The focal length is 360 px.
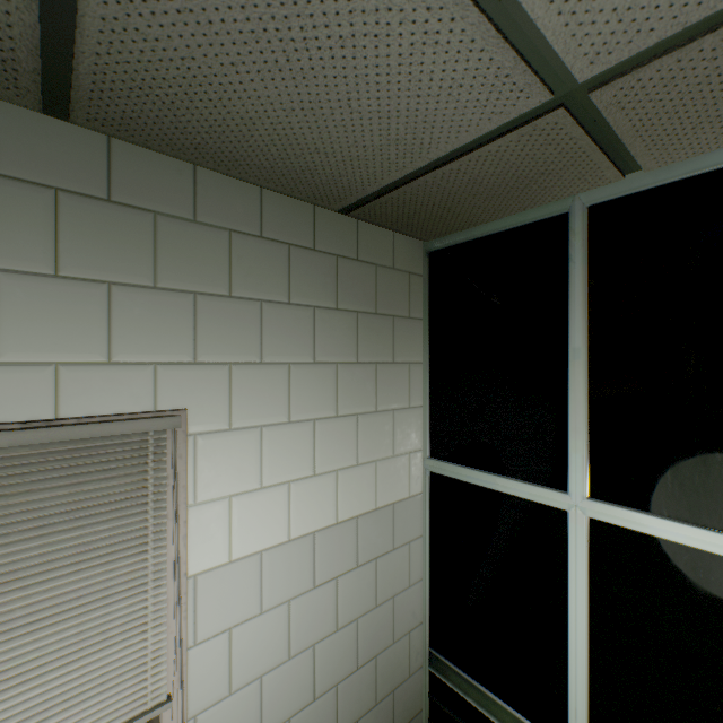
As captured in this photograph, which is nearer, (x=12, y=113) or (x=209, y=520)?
(x=12, y=113)

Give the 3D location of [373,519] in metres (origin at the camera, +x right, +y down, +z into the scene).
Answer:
(0.06, 0.80, 1.84)

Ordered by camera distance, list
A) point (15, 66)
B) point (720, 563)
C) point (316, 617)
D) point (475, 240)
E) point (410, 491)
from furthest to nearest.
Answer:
point (410, 491), point (475, 240), point (316, 617), point (720, 563), point (15, 66)

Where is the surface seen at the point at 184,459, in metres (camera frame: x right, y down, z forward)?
(-0.60, 0.33, 1.24)

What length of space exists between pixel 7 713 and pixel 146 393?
0.87 meters

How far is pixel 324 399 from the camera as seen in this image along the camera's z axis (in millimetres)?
1643

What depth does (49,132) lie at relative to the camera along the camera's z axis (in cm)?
103

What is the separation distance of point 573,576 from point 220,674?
1.43 metres

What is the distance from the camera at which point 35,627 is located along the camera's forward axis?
98cm

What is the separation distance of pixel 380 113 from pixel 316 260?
0.71 metres

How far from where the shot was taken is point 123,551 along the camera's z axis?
111 cm

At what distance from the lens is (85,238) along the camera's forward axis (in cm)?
108

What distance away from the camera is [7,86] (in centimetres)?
90

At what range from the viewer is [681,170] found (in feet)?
4.04

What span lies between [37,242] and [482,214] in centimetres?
165

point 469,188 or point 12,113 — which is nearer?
point 12,113

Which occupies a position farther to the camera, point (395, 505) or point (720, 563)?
point (395, 505)

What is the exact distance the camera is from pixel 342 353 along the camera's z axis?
171cm

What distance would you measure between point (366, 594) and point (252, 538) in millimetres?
761

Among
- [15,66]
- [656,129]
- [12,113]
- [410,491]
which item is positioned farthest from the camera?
[410,491]

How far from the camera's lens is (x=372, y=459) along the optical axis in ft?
6.01

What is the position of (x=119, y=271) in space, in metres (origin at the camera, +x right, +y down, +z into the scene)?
(-0.76, -0.28, 1.13)

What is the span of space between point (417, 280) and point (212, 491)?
147cm
